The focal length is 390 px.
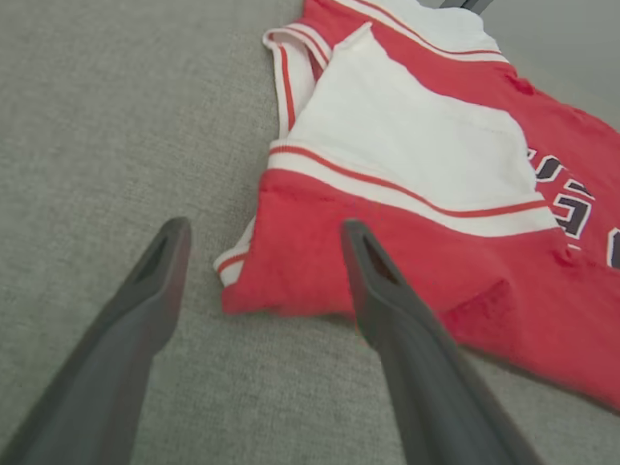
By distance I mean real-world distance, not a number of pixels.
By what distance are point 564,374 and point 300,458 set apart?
0.128 m

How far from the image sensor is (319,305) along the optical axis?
14.2 centimetres

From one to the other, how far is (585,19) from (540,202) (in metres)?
0.603

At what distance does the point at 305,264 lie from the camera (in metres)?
0.141

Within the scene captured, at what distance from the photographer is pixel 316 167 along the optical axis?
15.5 centimetres

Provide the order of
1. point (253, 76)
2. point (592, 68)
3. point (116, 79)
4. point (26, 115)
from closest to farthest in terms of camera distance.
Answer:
point (26, 115) → point (116, 79) → point (253, 76) → point (592, 68)

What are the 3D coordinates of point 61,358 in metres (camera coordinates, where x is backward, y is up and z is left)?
(-0.117, -0.039, 0.077)

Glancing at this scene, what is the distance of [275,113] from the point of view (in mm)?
193

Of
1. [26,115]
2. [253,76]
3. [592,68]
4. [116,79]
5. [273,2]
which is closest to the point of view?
[26,115]

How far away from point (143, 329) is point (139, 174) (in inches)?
3.75

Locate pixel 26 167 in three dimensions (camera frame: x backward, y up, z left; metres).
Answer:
(-0.134, 0.024, 0.105)

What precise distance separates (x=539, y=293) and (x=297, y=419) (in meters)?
0.130

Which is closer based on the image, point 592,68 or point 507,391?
point 507,391

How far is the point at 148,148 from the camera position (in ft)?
0.514

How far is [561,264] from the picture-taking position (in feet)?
0.684

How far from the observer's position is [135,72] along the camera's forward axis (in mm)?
171

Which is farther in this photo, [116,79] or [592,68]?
[592,68]

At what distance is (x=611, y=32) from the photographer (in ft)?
2.029

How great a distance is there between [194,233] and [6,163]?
74 mm

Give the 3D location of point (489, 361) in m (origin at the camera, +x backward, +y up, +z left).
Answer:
(-0.181, -0.056, -0.078)

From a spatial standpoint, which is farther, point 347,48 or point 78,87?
point 347,48

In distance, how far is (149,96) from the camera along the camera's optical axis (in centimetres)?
16.8

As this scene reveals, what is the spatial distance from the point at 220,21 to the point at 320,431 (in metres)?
0.209
